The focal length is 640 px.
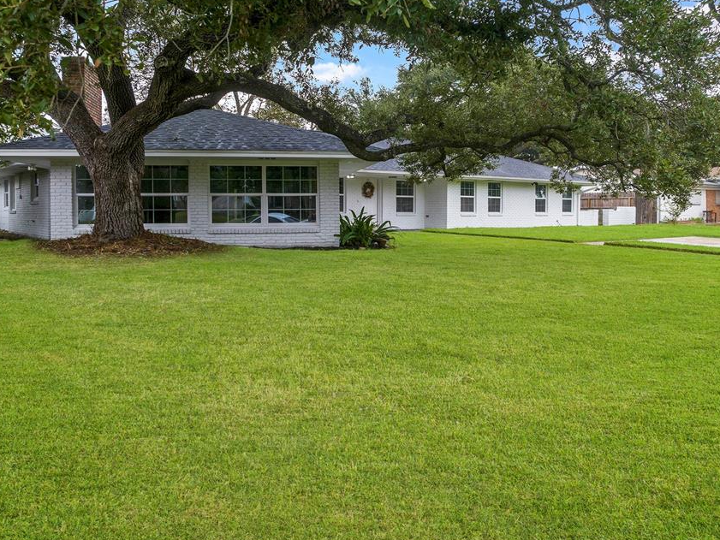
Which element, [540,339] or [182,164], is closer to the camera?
[540,339]

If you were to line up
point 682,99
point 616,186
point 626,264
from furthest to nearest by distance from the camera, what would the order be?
point 616,186, point 626,264, point 682,99

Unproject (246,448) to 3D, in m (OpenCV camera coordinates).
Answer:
(-0.60, 0.94, 3.39)

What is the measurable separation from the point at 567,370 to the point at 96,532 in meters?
3.43

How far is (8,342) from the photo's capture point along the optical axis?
5222 mm

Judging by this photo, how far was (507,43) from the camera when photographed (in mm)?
10192

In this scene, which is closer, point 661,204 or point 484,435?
point 484,435

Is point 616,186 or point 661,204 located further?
point 661,204

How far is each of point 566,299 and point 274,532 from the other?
5780mm

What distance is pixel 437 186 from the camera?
25.3 meters

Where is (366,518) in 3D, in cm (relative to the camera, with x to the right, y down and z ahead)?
(3, 106, 275)

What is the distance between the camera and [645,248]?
15.8 m

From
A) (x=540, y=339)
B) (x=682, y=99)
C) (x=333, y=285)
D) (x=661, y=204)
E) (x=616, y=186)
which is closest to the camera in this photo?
(x=540, y=339)

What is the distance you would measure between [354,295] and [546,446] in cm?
443

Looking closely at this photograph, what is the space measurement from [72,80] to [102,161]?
3.89m

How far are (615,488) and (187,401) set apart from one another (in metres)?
2.49

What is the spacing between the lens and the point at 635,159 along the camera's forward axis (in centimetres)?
1133

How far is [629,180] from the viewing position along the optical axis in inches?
501

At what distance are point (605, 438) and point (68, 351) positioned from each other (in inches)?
156

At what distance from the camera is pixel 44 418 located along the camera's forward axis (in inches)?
145

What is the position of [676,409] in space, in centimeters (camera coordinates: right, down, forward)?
(195, 86, 400)

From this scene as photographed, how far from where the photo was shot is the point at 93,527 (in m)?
2.62

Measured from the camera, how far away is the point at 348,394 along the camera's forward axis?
4.22 m
